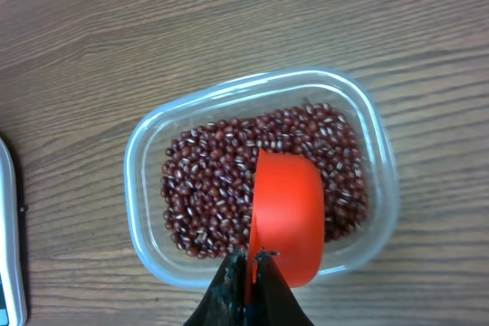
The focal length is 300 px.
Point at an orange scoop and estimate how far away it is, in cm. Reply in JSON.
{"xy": [288, 222], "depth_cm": 11.6}
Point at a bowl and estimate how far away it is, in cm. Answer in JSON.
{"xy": [252, 95], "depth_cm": 17.8}
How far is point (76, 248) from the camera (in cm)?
28.0
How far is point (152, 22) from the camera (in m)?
0.282
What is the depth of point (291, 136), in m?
0.199
